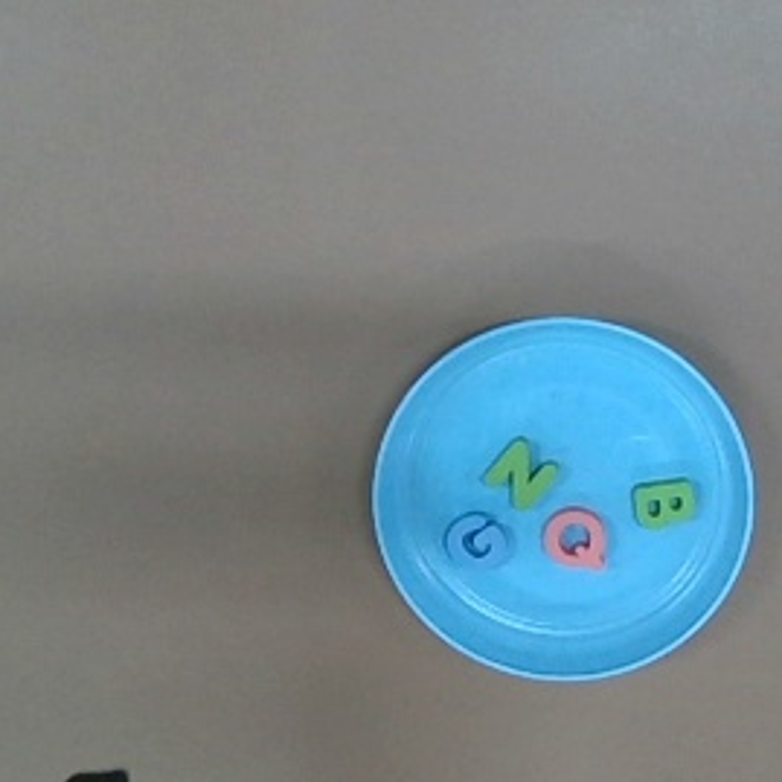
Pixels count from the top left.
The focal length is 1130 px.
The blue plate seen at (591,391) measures 20 cm across.
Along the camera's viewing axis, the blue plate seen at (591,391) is 59 cm out.
